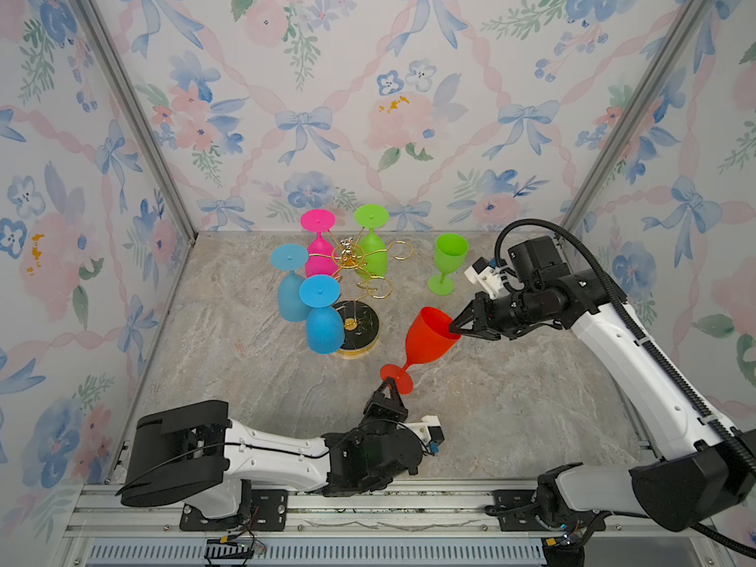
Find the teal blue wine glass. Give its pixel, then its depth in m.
(290, 258), 0.773 m
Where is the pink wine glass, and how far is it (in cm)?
(322, 258), 77.5 cm
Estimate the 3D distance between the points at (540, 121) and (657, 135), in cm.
25.3
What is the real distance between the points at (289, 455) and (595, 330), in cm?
42.7
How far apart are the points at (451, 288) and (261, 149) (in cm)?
64.9
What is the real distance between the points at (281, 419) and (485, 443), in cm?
45.3
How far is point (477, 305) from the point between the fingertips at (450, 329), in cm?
8.2
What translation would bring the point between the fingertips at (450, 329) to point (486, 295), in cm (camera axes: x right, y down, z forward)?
4.3, -6.8, -7.0
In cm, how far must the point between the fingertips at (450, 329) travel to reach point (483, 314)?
10.8
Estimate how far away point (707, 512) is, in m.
0.43
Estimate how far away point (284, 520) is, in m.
0.75
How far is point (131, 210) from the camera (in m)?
0.96
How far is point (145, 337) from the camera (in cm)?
101.0
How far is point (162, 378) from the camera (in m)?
0.93
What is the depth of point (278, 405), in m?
0.89
